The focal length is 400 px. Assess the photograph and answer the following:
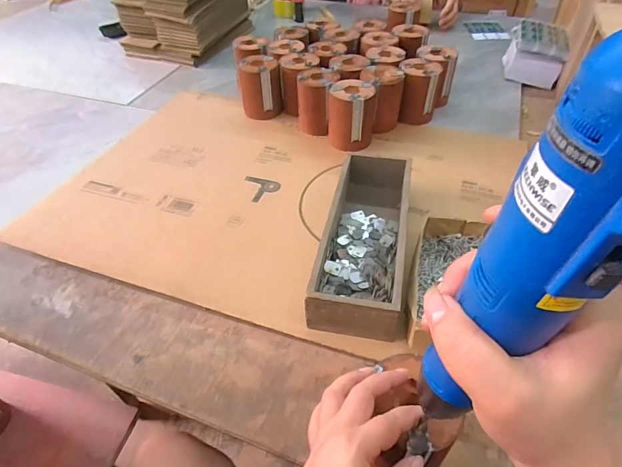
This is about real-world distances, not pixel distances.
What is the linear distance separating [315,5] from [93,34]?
2.155ft

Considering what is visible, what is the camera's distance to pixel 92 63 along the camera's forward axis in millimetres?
1033

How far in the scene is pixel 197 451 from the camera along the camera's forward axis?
511 millimetres

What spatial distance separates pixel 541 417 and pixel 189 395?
0.365 meters

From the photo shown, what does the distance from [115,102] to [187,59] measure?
21.6 centimetres

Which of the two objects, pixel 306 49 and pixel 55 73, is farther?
pixel 55 73

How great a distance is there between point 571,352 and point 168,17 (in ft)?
3.389

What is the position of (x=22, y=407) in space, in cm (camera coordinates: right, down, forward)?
(-46.6, 28.2, 65.2)

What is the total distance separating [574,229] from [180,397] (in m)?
0.418

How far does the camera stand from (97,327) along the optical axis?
1.617 ft

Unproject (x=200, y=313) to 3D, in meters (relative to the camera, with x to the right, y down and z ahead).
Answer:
(-0.139, 0.100, 0.507)

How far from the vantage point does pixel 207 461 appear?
50.8 centimetres

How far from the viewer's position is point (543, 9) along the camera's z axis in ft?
3.519

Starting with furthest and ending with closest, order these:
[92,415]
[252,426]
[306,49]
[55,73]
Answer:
[55,73] > [306,49] > [92,415] > [252,426]

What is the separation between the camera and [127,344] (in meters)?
0.476

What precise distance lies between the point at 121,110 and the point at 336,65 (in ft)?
1.536

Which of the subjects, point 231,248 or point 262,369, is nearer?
point 262,369

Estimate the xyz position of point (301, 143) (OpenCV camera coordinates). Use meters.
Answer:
(-0.017, -0.166, 0.746)

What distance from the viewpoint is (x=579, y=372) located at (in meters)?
0.153

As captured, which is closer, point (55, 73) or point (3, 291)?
point (3, 291)

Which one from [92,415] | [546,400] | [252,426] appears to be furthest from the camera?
[92,415]

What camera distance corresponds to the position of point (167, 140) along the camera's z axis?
76.4cm

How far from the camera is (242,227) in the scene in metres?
0.598
